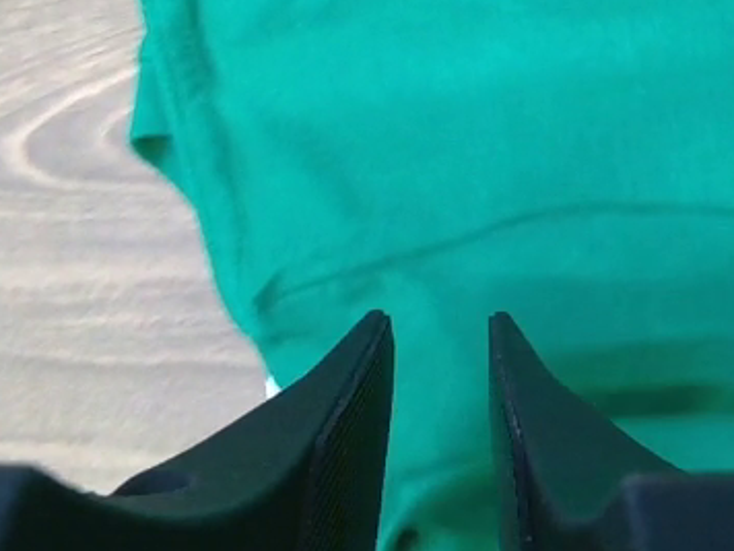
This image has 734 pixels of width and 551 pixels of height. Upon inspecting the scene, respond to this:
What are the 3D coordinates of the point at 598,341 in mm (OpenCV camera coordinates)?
(51, 14, 173)

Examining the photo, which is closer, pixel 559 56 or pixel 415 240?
pixel 559 56

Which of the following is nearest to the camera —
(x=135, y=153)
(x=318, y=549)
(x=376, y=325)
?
(x=318, y=549)

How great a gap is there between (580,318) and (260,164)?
0.087 meters

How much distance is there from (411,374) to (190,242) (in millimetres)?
75

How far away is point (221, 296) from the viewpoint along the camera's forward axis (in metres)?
0.210

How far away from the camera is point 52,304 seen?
25.7 cm

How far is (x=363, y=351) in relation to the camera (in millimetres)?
125

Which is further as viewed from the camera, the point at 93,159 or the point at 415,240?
the point at 93,159

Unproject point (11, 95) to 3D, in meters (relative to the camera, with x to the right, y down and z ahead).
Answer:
(-0.104, -0.053, 0.249)

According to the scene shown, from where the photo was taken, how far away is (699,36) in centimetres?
15.2

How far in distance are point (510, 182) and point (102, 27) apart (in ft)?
0.413

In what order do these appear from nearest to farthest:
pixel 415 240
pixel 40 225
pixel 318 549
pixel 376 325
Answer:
pixel 318 549 < pixel 376 325 < pixel 415 240 < pixel 40 225

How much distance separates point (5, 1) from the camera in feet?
0.798

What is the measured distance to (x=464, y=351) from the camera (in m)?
0.186

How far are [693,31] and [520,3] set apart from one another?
0.122 feet

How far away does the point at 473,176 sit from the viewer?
0.179 m

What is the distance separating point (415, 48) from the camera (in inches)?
7.12

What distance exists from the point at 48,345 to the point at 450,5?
164mm

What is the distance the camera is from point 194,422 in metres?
0.096

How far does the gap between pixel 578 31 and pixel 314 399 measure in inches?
3.96

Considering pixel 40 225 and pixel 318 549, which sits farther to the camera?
pixel 40 225

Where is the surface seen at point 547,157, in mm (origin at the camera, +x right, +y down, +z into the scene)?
(39, -25, 171)
